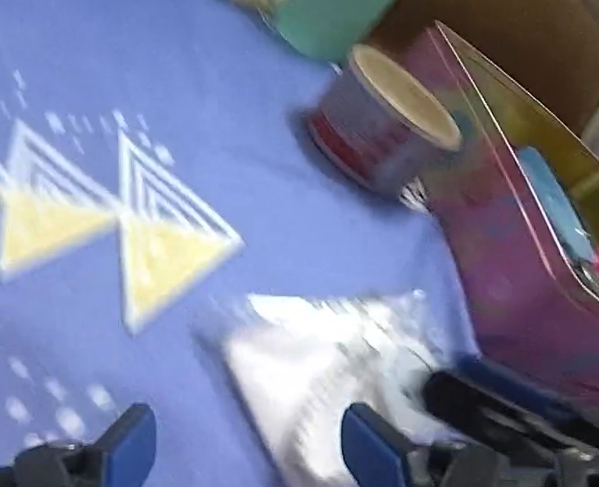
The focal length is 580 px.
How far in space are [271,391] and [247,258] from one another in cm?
6.4

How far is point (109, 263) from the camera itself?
19.6 centimetres

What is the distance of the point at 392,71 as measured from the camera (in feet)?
1.200

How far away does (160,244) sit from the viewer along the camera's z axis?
21.7 cm

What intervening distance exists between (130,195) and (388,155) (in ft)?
0.552

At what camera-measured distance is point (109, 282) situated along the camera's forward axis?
19.1 centimetres

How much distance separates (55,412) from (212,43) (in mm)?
276

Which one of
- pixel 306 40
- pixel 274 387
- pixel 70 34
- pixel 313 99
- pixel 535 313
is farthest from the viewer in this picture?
pixel 306 40

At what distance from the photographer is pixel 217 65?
345 mm

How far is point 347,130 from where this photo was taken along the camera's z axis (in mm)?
340

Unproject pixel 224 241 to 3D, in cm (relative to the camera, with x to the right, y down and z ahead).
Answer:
(-3.1, -0.1, 24.2)

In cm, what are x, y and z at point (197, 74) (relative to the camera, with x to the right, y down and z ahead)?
(-5.7, -9.7, 31.9)

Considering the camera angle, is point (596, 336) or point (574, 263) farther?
point (574, 263)

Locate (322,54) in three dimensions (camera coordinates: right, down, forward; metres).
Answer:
(0.021, -0.163, 0.483)

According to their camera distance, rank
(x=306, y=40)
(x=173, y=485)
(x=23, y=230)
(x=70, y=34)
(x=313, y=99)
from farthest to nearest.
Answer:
(x=306, y=40), (x=313, y=99), (x=70, y=34), (x=23, y=230), (x=173, y=485)

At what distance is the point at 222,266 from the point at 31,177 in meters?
0.083

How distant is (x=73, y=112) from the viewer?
235 millimetres

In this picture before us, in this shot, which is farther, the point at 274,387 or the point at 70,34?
the point at 70,34

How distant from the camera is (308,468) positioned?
7.39 inches

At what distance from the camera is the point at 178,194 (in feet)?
0.798

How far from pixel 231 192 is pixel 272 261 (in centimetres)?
3.9

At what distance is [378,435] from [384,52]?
19.43 inches

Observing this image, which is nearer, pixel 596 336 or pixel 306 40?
pixel 596 336
